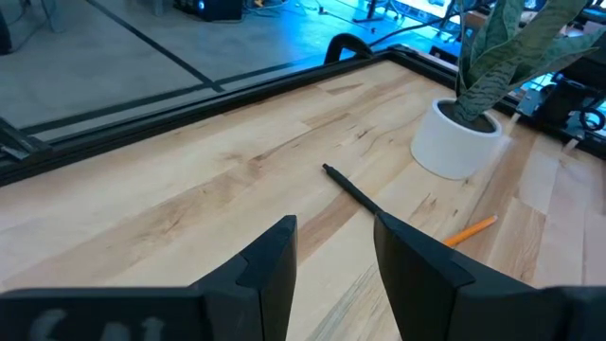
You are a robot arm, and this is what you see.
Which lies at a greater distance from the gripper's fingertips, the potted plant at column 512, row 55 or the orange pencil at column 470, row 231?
The potted plant.

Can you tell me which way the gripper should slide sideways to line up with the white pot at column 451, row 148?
Right.

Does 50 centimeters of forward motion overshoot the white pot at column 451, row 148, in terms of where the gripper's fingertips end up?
Yep.

